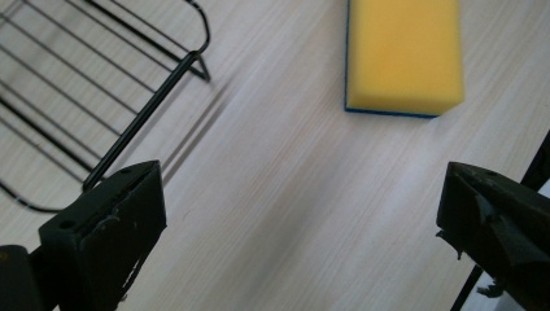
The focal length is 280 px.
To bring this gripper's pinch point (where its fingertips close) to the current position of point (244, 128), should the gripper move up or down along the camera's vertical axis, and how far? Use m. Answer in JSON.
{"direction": "up", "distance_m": 0.026}

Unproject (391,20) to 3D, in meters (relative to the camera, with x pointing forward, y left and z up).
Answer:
(0.186, -0.078, 0.090)

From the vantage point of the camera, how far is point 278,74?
0.219 m

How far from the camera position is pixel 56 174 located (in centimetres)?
20.4

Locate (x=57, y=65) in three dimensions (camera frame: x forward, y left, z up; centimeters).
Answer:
(22.3, 17.3, 7.2)

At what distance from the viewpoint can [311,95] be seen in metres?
0.215

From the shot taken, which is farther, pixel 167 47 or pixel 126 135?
pixel 167 47

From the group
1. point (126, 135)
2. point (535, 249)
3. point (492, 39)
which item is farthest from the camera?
point (492, 39)

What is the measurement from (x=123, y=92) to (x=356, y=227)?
0.658 feet

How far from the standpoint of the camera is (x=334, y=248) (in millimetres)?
191

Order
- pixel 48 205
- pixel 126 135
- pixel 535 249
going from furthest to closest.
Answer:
1. pixel 48 205
2. pixel 126 135
3. pixel 535 249

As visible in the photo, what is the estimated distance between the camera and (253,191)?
0.657 ft

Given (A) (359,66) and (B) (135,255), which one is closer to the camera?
(B) (135,255)

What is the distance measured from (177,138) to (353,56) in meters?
0.138

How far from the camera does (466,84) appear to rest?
215 millimetres

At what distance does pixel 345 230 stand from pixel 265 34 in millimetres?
163

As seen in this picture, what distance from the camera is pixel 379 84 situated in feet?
0.583

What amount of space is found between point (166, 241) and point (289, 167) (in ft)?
0.328

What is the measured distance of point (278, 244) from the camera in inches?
7.56

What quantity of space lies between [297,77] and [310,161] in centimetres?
6.7

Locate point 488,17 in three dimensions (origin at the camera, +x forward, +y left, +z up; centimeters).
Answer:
(22.8, -17.5, 11.2)

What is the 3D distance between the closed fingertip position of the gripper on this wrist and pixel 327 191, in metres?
0.093

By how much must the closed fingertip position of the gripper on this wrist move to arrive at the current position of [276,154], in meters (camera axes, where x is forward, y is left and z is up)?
(0.093, 0.008, 0.007)

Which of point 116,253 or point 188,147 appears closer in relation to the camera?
point 116,253

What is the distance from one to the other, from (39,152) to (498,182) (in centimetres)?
27.0

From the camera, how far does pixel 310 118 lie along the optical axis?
211 millimetres

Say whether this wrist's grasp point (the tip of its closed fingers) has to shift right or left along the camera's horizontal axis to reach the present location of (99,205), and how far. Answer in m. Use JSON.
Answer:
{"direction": "left", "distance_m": 0.050}
